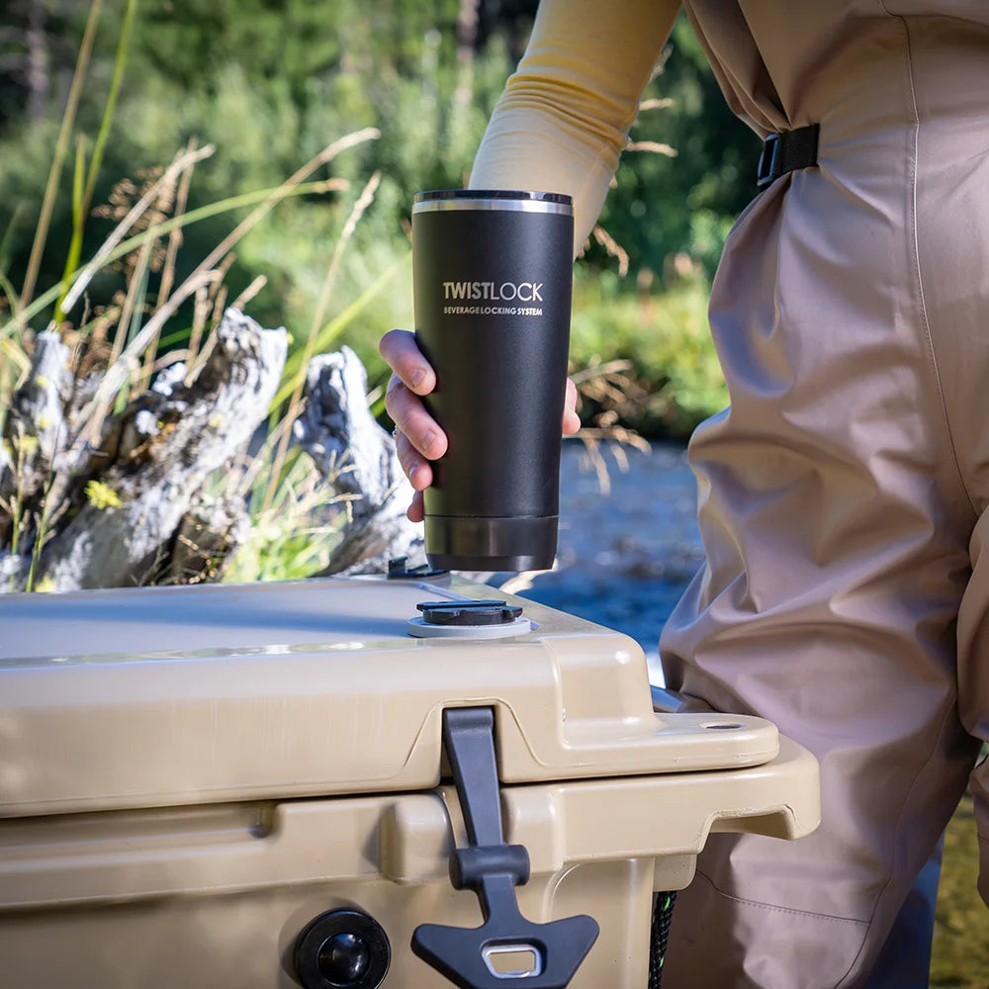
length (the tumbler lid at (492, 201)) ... 3 in
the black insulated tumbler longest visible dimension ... 8 in
